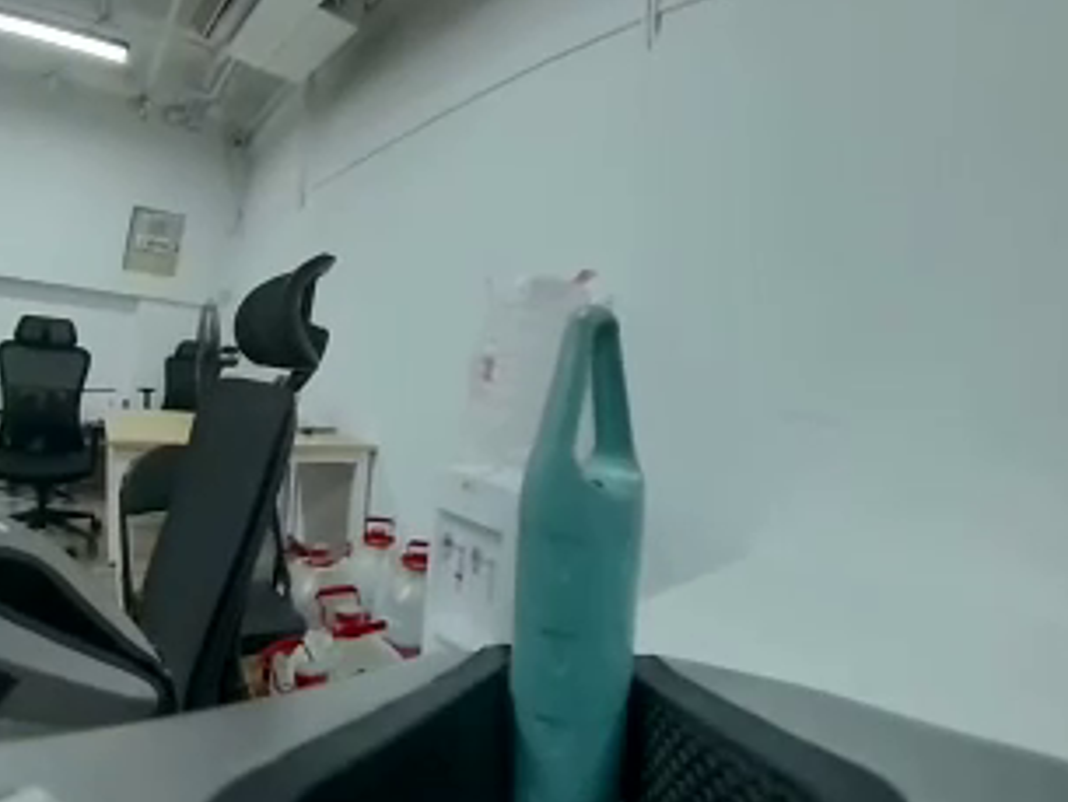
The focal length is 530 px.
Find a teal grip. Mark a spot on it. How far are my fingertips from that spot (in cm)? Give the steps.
Where the fingertips would meet: pixel (540, 650), depth ≈ 10.7 cm
Teal grip: pixel (583, 506), depth ≈ 8.2 cm
Forward = object depth − fingertip depth = 8.2 − 10.7 = -2.5 cm
Right of the fingertips ≈ 0.9 cm
Down from the fingertips ≈ -3.7 cm
Total distance = √(forward² + right² + down²) = √((-2.5)² + 0.9² + (-3.7)²) = 4.6 cm
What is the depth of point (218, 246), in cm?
403.5
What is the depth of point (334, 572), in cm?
136.0
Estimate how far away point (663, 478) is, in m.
1.170
